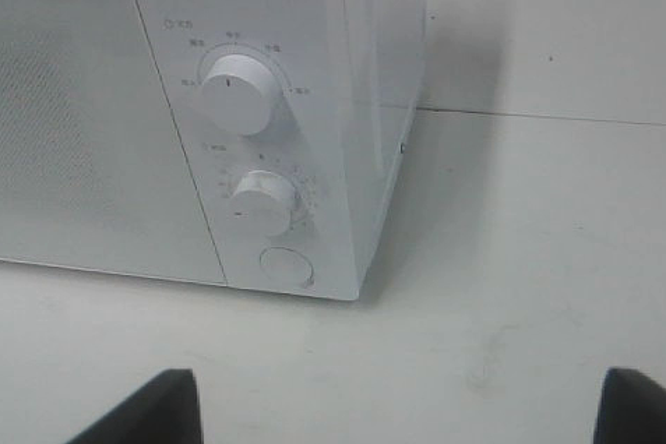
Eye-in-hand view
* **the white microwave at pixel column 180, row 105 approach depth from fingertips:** 27 centimetres.
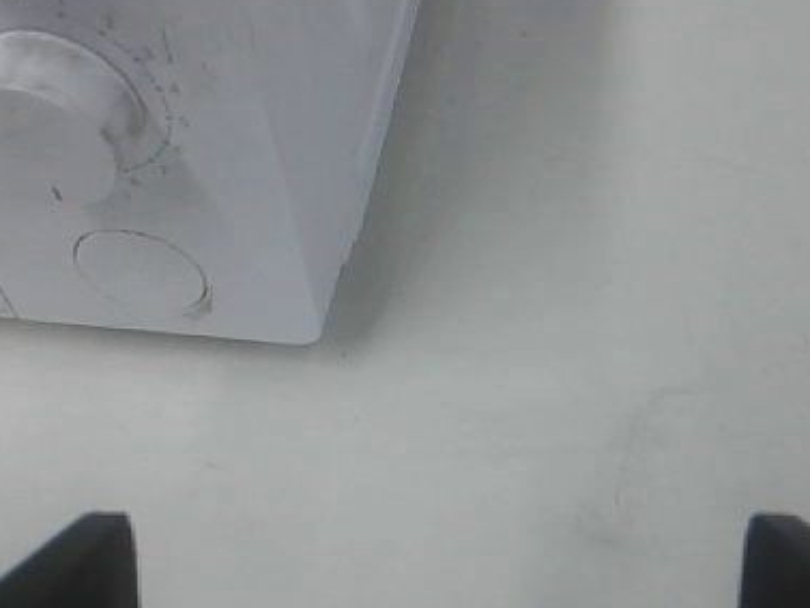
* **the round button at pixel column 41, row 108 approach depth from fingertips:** 12 centimetres.
